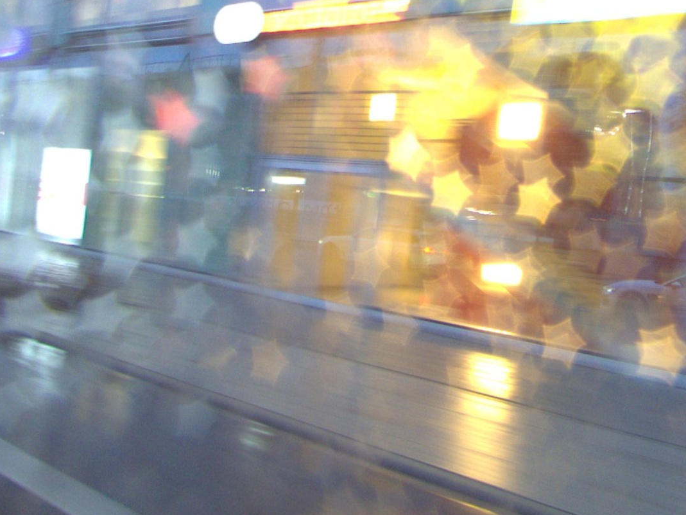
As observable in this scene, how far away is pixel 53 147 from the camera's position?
8663 mm

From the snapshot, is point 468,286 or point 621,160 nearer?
point 621,160

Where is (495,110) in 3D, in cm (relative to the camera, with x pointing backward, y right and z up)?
(-1187, 287, 268)

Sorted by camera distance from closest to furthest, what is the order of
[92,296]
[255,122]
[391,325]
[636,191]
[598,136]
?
[636,191], [598,136], [92,296], [391,325], [255,122]

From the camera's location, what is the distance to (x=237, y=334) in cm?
812

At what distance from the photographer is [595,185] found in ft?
26.7

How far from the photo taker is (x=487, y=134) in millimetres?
11879

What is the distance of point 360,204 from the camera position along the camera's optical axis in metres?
10.00

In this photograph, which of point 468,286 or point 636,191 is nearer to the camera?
point 636,191

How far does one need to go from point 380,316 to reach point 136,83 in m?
7.45

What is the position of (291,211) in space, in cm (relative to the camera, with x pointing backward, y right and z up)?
(-7855, -636, 549)

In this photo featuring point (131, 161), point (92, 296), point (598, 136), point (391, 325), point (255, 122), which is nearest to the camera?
point (598, 136)

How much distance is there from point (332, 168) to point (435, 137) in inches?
217

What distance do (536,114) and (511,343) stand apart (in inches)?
120

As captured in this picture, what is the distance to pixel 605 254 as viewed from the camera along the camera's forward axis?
7996 millimetres

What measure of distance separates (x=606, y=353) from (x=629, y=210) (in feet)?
5.76

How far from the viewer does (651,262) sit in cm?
772

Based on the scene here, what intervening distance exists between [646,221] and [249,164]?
655 cm

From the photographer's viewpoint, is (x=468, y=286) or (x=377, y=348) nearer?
(x=377, y=348)

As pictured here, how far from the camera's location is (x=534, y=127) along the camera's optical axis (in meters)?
8.69

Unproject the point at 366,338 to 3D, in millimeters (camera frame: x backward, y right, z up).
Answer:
(-8886, 333, -1076)

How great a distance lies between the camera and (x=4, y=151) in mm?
16083

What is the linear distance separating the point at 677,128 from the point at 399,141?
3.84 metres
